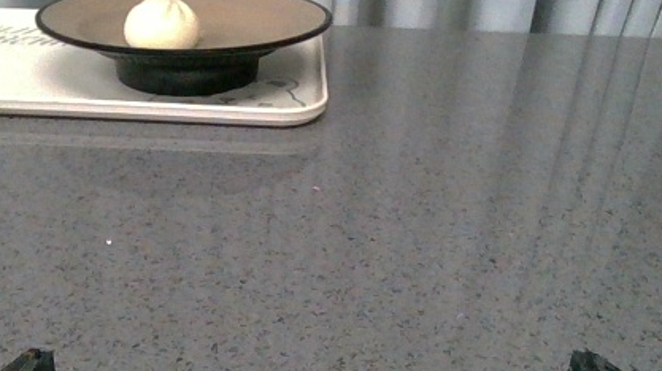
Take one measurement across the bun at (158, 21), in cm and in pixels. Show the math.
True size ~ 5.4 cm
Edges: (124, 21), (197, 21)
Apparent size = 197 - 124 = 73 px
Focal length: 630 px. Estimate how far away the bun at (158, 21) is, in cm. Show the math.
Distance from the camera = focal length * true size / apparent size = 630 * 5.4 / 73 = 46.6 cm
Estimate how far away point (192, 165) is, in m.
0.375
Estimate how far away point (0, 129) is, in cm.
41.9
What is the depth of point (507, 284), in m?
0.277
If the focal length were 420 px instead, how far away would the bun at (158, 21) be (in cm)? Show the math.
Distance from the camera = focal length * true size / apparent size = 420 * 5.4 / 73 = 31.1 cm
